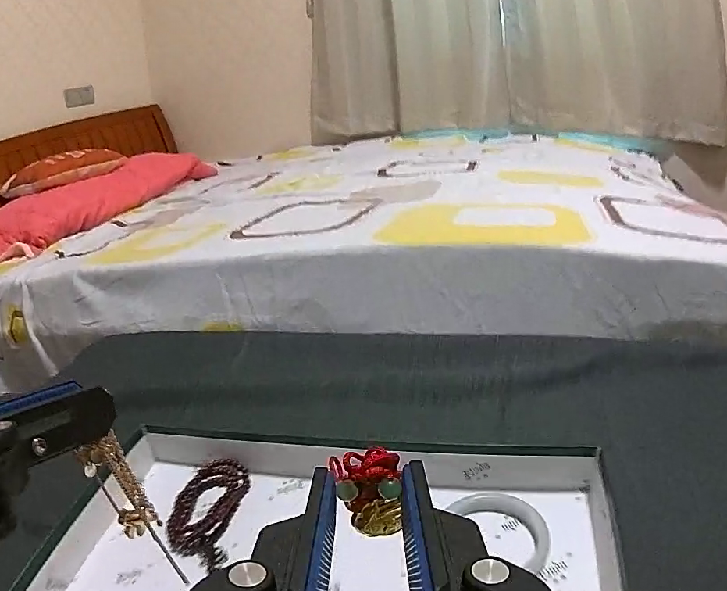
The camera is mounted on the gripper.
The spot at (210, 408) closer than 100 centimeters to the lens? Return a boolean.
True
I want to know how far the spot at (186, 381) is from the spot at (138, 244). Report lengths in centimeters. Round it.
45 centimeters.
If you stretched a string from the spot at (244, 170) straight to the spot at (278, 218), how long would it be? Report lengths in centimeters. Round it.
98 centimeters.
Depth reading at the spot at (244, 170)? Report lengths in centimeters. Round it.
168 centimeters.
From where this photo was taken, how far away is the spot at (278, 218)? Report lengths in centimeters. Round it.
80 centimeters.
